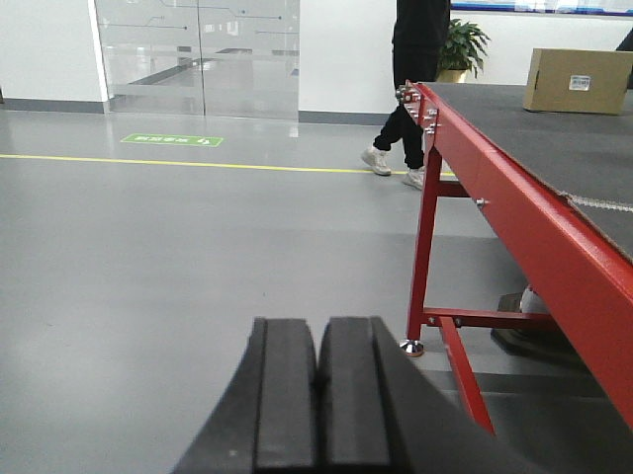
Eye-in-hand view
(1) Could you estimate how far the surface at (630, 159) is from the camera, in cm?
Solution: Its depth is about 85.9cm.
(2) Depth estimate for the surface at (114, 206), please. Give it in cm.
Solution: I'd estimate 250.8cm.
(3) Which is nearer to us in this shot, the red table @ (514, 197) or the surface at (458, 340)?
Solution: The nearer one is the red table @ (514, 197).
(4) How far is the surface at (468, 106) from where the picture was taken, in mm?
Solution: The surface at (468, 106) sits about 1358mm away.
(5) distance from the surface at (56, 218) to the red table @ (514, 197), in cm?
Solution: Just about 223.6cm.
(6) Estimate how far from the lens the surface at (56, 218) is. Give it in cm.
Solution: I'd say 236.0cm.
